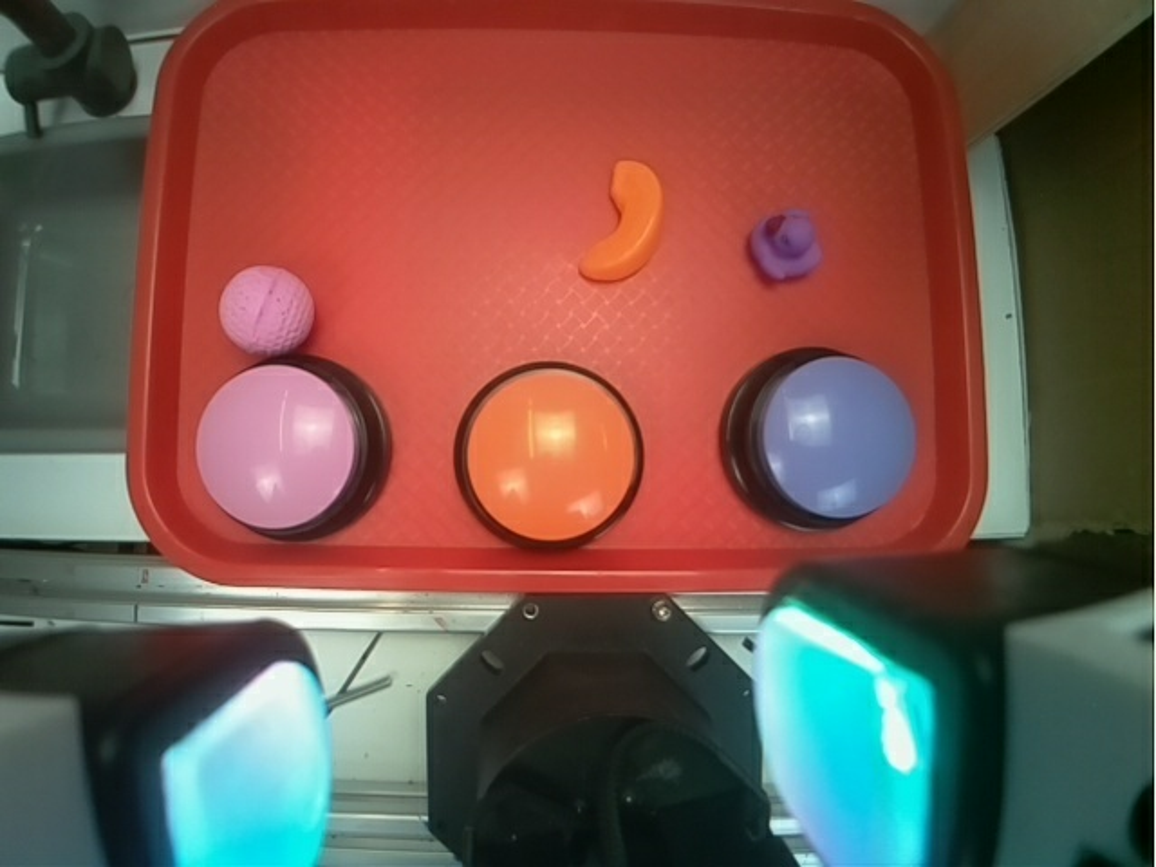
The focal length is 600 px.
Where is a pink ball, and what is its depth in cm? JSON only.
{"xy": [268, 307], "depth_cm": 24.9}
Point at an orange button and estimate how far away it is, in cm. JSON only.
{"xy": [546, 454], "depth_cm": 25.0}
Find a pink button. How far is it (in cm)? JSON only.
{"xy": [280, 447], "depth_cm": 24.7}
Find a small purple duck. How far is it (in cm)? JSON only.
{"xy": [786, 246], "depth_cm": 27.2}
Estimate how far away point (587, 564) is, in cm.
27.2
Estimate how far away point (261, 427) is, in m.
0.248
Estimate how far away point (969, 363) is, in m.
0.284
